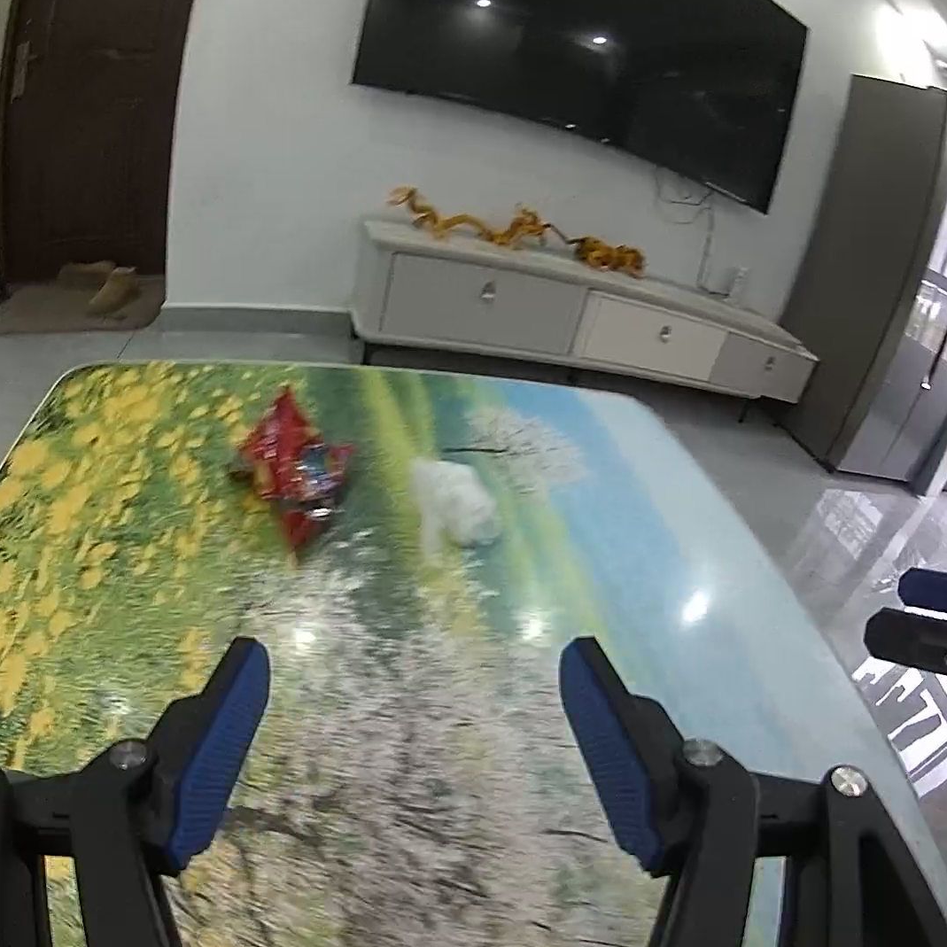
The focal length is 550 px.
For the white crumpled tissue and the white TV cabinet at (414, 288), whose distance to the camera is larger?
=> The white TV cabinet
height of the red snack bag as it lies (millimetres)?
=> 58 mm
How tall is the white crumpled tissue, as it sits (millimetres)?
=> 20 mm
